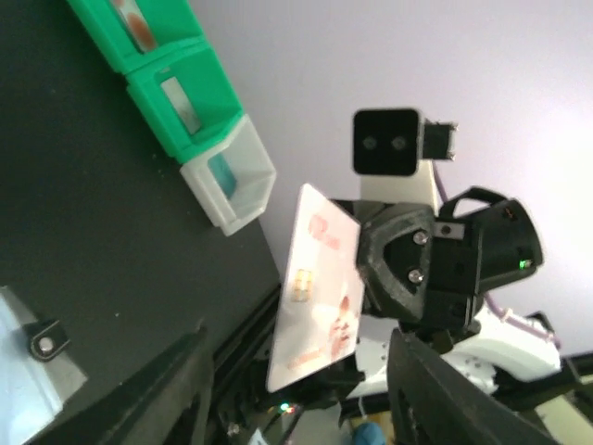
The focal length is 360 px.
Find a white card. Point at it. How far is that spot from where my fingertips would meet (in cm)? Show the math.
Where the fingertips would meet: pixel (299, 350), depth ≈ 9.6 cm
White card: pixel (318, 320), depth ≈ 11.0 cm
Forward = object depth - fingertip depth = 11.0 - 9.6 = 1.4 cm
Right of the fingertips ≈ 0.6 cm
Down from the fingertips ≈ -0.4 cm
Straight-line distance = √(forward² + right² + down²) = √(1.4² + 0.6² + (-0.4)²) = 1.6 cm
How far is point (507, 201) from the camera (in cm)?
26.4
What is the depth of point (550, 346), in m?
0.424
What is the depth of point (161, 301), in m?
0.393
